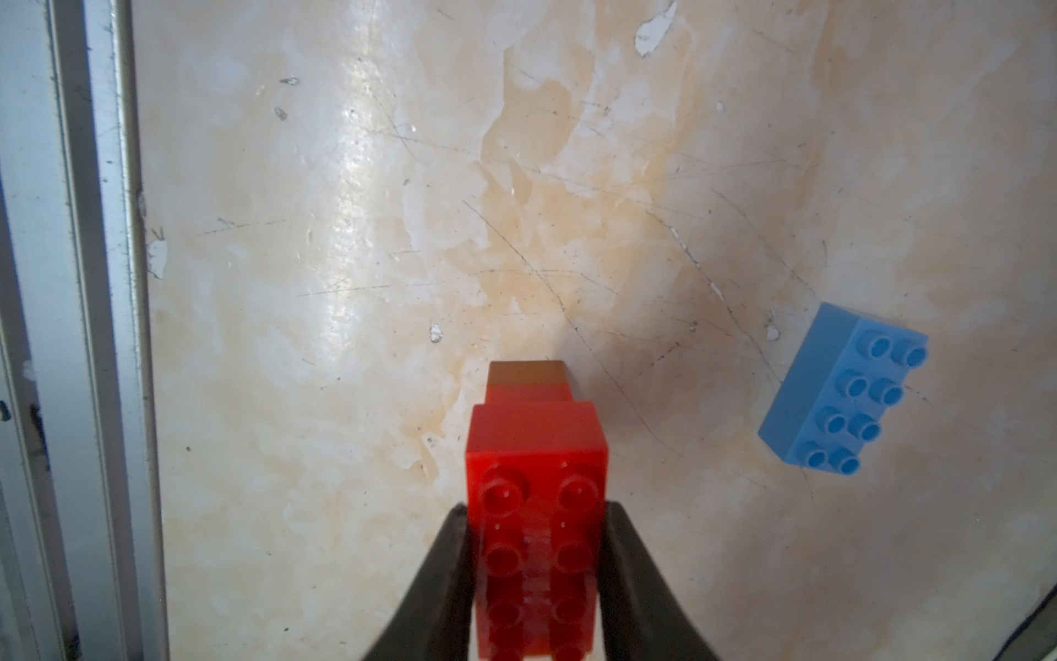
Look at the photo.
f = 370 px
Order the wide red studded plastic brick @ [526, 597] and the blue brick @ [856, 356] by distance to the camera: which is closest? the wide red studded plastic brick
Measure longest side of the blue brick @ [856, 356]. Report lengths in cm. roughly 6.4cm
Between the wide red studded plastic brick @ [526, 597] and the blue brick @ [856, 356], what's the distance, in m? roughly 0.151m
